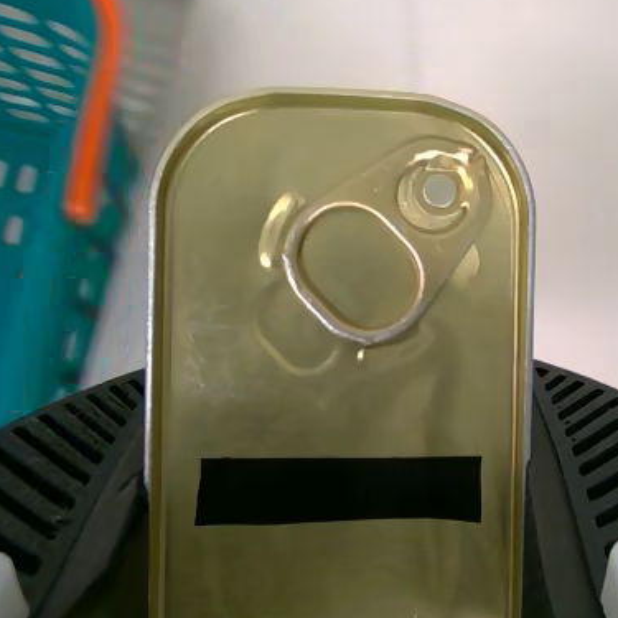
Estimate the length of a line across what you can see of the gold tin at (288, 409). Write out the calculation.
Physical size ≈ 5.5 cm
Edges: (149, 407), (528, 413)
Size in pixels = √((528 − 149)² + (413 − 407)²) = 379 px
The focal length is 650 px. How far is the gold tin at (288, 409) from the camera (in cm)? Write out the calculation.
Depth = focal length × physical size / size in pixels = 650 × 5.5 / 379 = 9.4 cm
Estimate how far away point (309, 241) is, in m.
0.094
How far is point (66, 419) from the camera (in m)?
0.098
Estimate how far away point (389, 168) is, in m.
0.095
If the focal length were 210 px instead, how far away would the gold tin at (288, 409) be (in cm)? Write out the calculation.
Depth = focal length × physical size / size in pixels = 210 × 5.5 / 379 = 3.0 cm
